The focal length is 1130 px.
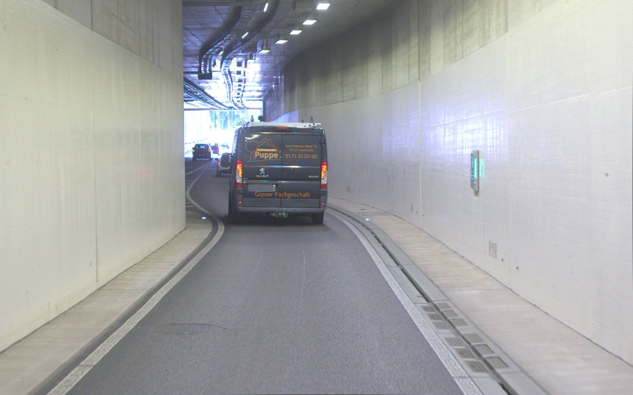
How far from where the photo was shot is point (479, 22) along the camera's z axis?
1622cm

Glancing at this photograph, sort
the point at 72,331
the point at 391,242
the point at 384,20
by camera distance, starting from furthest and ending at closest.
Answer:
the point at 384,20 → the point at 391,242 → the point at 72,331

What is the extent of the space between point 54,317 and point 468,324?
3.96m

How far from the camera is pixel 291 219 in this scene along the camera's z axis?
77.6ft

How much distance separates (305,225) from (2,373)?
16.6m

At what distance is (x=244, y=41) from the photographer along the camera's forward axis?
37.7 m

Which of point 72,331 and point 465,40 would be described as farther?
point 465,40

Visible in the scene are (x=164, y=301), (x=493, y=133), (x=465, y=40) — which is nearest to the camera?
(x=164, y=301)

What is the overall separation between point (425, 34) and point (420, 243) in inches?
210

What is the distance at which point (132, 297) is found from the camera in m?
12.7

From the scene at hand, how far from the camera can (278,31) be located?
107ft

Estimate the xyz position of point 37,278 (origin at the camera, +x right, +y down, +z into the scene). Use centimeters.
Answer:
(-246, 76, 1004)

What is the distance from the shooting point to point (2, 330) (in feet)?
29.1

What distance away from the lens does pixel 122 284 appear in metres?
13.8

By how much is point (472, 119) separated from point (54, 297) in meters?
8.28

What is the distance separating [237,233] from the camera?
2246 cm

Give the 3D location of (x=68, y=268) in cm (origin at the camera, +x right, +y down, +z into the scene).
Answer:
(-247, 75, 1134)

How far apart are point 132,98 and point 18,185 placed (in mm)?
6009

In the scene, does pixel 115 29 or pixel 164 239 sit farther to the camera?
pixel 164 239

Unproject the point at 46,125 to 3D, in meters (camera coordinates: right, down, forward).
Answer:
(-2.47, -0.62, 10.40)

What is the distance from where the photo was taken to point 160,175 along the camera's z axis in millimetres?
18200

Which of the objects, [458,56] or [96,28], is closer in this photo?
[96,28]

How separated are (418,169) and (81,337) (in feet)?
52.1
